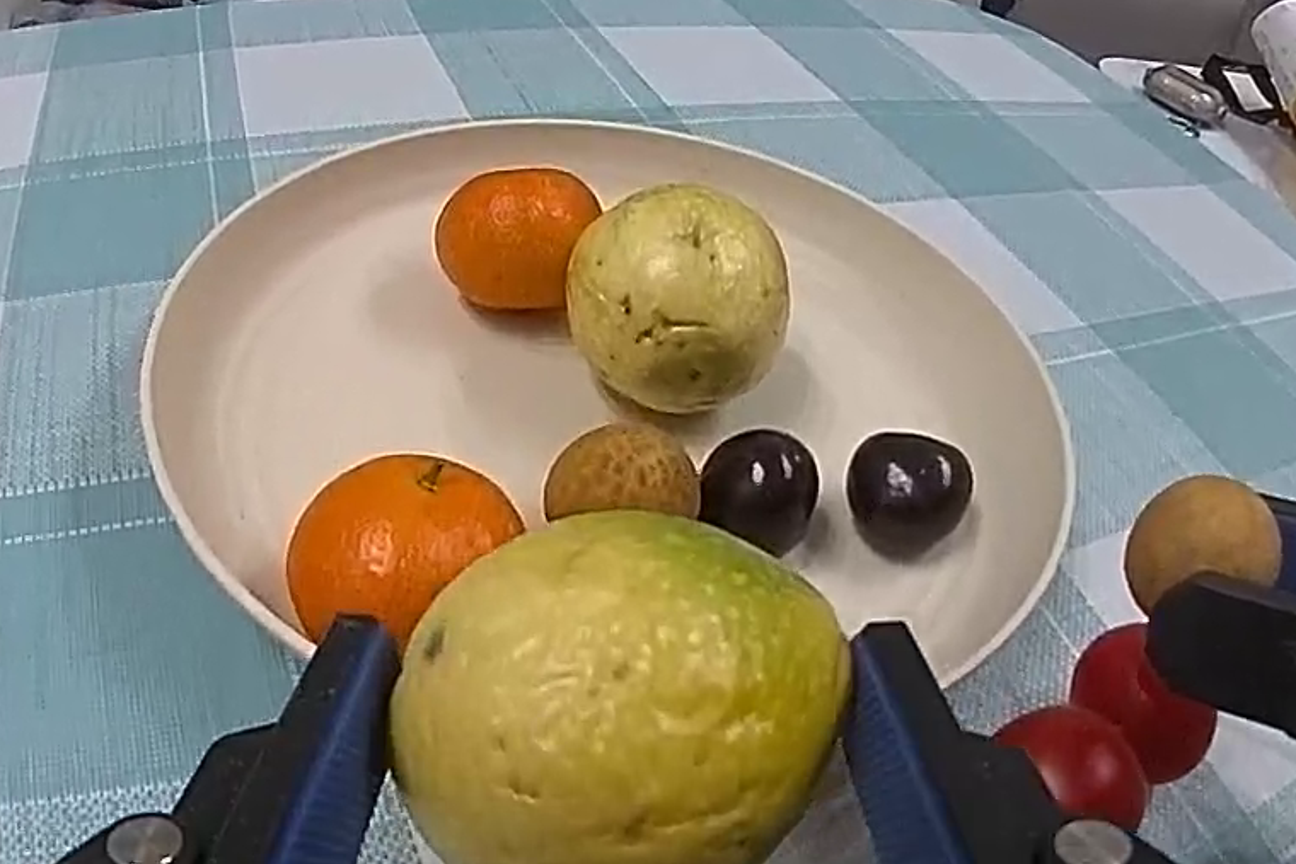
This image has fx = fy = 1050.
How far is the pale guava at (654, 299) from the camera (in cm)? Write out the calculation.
True span ≈ 4.6 cm
Endpoints: (565, 299), (790, 299)
Apparent span = 790 − 565 = 225 px
Distance from the camera = focal length × true span / apparent span = 1050 × 4.6 / 225 = 21.5 cm
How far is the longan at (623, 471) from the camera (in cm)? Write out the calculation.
True span ≈ 2.7 cm
Endpoints: (548, 473), (697, 470)
Apparent span = √((697 − 548)² + (473 − 470)²) = 149 px
Distance from the camera = focal length × true span / apparent span = 1050 × 2.7 / 149 = 19.0 cm
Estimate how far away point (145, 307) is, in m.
0.25
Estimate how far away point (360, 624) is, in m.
0.12
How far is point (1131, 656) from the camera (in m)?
0.17
